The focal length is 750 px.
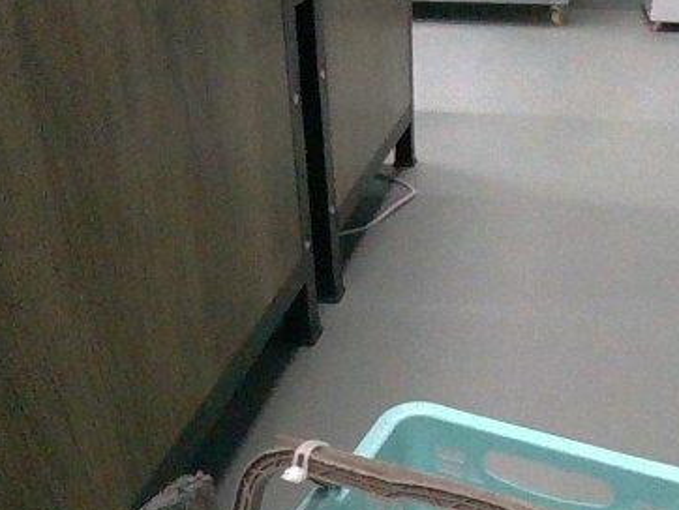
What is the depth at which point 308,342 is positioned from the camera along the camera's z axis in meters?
1.055

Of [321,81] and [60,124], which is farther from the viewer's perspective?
[321,81]

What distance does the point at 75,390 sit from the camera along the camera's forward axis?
0.566 m

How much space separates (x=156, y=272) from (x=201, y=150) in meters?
0.142

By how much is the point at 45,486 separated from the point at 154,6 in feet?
1.274

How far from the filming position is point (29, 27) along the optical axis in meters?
0.516

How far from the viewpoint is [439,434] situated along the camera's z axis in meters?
0.605

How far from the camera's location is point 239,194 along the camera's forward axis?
0.849m

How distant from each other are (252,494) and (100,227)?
26.4cm

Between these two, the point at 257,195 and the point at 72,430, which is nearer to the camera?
the point at 72,430

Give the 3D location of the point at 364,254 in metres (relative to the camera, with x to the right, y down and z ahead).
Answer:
(0.046, 0.000, 1.292)

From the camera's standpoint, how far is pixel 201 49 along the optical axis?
74.6cm

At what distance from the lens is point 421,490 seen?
1.222ft

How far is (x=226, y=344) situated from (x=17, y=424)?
33.7cm

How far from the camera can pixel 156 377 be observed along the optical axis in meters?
0.678

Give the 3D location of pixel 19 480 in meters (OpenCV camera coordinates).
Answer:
(-0.209, 0.150, 0.510)

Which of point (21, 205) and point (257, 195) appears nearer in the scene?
point (21, 205)

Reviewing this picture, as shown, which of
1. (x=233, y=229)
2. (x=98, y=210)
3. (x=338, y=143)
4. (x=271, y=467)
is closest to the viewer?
(x=271, y=467)

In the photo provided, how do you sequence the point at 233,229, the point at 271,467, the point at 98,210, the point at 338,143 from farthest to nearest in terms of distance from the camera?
1. the point at 338,143
2. the point at 233,229
3. the point at 98,210
4. the point at 271,467

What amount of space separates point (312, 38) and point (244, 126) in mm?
232

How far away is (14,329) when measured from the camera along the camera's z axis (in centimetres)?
50.2

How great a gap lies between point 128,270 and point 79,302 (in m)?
0.068

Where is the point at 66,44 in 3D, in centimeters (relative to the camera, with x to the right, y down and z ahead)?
(-18.2, -14.1, 55.3)
